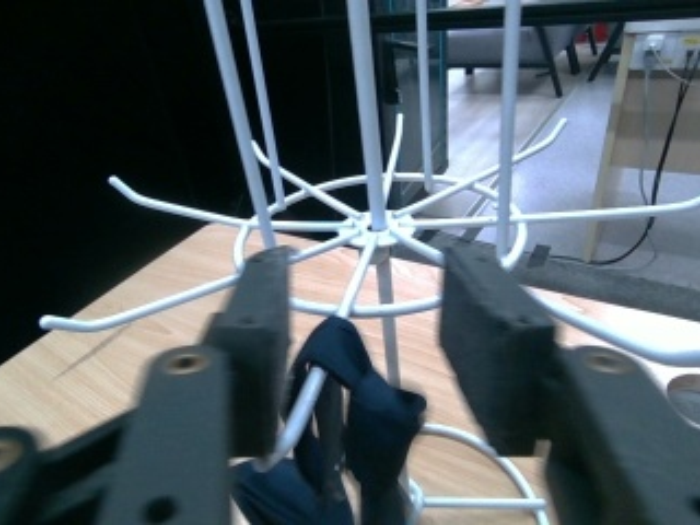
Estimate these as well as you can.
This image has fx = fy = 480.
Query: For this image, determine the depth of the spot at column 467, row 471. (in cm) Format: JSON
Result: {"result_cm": 30.1}
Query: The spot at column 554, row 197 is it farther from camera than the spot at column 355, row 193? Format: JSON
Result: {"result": true}
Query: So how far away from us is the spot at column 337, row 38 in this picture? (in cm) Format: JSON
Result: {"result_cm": 125.6}
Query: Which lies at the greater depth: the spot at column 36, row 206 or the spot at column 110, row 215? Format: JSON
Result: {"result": "spot at column 110, row 215"}
